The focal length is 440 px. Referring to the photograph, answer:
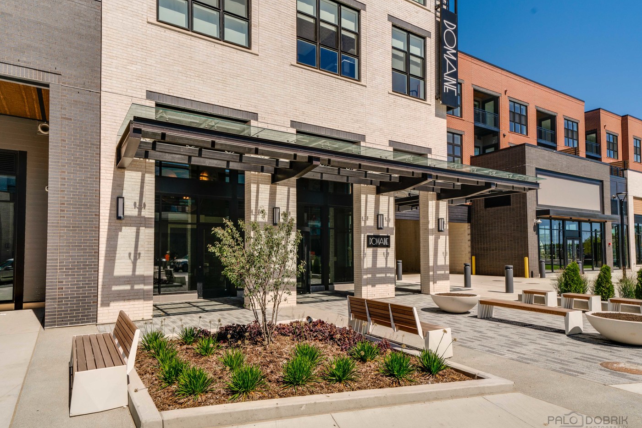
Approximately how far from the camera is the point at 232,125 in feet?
33.0

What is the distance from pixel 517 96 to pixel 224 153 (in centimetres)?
3017

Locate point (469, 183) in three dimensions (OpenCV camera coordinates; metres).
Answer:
(5.19, -1.07, 15.35)

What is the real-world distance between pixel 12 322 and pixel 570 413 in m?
11.4

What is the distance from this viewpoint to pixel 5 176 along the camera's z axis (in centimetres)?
1183

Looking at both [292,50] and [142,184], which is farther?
[292,50]

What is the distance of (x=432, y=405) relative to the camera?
5405 mm

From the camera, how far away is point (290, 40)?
14087mm

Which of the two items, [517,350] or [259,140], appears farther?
[259,140]

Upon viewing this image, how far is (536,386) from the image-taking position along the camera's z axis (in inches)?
242

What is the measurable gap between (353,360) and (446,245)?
1269cm

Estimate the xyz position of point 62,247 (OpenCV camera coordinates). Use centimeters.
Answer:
(-589, 77, 981)

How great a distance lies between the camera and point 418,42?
705 inches

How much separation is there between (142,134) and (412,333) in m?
6.80

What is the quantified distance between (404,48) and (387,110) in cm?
295

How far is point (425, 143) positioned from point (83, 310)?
1339 cm

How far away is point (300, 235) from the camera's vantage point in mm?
8305

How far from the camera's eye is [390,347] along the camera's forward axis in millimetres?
7664

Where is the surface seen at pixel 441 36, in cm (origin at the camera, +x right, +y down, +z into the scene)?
(504, -745, 1827)

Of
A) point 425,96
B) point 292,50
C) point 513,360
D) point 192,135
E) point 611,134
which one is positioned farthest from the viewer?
point 611,134

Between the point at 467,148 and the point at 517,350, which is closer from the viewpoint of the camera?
the point at 517,350

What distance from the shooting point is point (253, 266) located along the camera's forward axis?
24.6 feet

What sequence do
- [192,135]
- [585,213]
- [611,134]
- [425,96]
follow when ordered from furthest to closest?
[611,134], [585,213], [425,96], [192,135]
